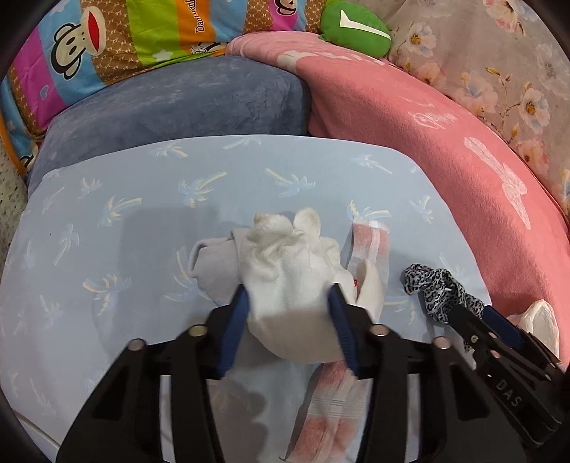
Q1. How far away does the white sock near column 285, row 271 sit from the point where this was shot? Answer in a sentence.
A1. Looking through the camera, the white sock near column 285, row 271 is about 112 millimetres away.

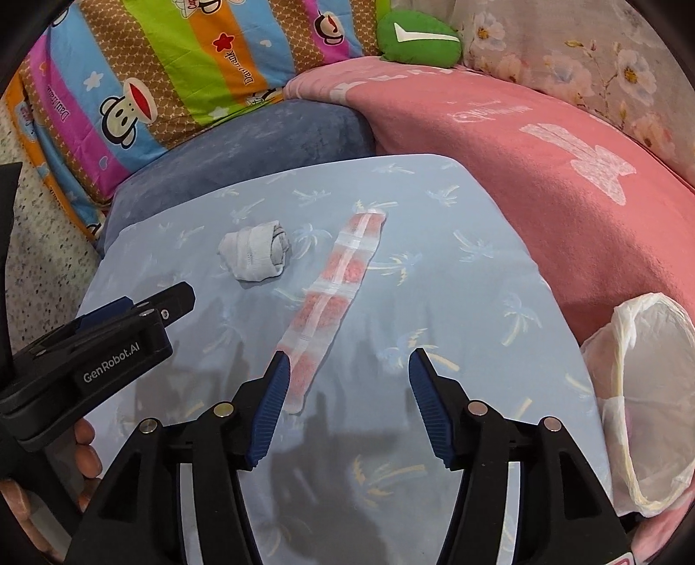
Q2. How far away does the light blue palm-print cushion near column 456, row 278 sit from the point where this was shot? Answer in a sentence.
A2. Looking through the camera, the light blue palm-print cushion near column 456, row 278 is about 223 millimetres away.

